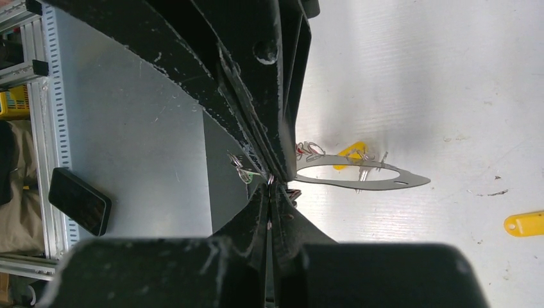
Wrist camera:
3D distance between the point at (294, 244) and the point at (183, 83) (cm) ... 6.5
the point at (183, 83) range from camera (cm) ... 9.5
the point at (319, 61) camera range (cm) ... 34.7
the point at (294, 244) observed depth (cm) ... 7.2
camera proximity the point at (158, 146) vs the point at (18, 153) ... point at (158, 146)
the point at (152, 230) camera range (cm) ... 47.9
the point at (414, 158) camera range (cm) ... 31.3
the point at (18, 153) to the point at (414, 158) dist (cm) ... 96.7
